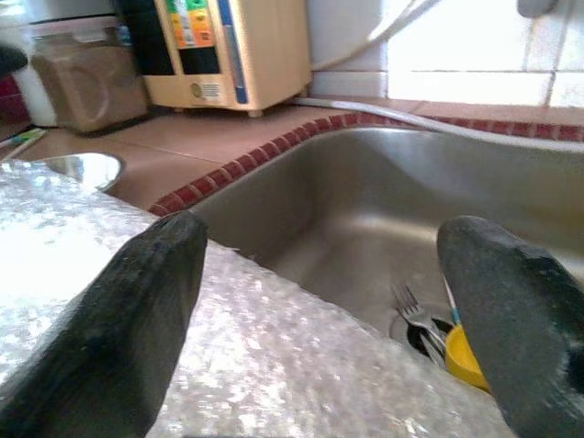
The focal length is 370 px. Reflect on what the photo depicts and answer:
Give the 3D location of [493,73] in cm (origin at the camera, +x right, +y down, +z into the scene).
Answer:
(23.7, -17.2, 42.7)

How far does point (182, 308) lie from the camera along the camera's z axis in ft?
0.267

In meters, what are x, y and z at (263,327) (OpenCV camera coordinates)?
(-0.011, 0.041, 0.139)

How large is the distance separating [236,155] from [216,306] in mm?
261

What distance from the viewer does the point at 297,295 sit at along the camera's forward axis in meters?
0.156

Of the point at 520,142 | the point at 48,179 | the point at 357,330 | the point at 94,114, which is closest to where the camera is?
the point at 357,330

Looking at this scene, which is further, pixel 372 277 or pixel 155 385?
pixel 372 277

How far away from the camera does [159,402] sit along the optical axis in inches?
2.76

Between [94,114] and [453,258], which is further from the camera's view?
[94,114]

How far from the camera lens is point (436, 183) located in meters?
0.426

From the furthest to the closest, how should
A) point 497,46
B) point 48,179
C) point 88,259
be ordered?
point 497,46, point 48,179, point 88,259

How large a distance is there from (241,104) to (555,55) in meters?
0.354

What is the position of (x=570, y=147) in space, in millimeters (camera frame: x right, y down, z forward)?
(256, -66, 333)

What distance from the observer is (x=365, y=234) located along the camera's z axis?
0.484m

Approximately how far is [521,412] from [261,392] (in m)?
0.075

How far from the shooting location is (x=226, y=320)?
14.3 cm

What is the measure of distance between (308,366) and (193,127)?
16.63 inches

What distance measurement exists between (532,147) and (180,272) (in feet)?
1.262

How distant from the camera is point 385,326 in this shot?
37.0 cm

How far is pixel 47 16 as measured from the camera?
1.516ft

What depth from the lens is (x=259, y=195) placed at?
0.390 meters

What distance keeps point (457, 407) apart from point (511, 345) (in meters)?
0.057

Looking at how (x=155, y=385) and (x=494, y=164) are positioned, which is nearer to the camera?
(x=155, y=385)
